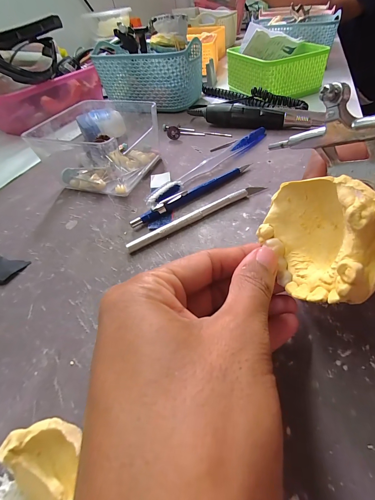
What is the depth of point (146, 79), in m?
0.367
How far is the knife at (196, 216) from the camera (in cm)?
21.3
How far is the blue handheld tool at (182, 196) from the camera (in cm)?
23.2
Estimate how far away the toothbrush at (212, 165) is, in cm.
26.9
